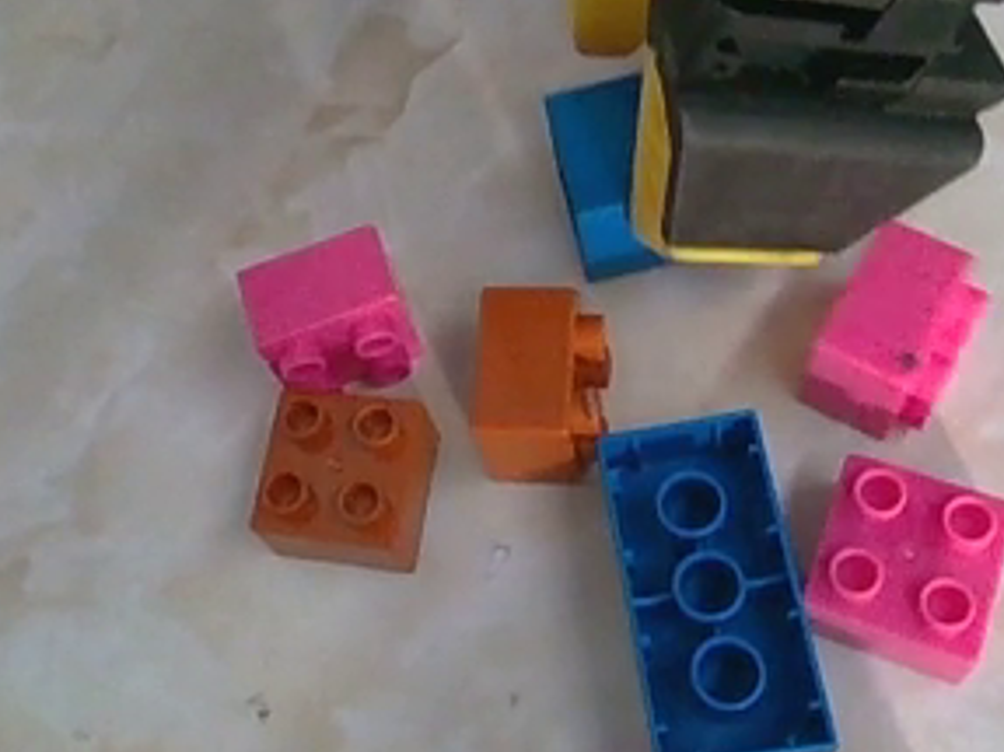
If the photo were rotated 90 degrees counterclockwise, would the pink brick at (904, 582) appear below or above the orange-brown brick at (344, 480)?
above
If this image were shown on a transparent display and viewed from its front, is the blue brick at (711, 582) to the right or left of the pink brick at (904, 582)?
left
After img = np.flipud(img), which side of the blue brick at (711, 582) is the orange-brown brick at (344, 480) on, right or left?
left
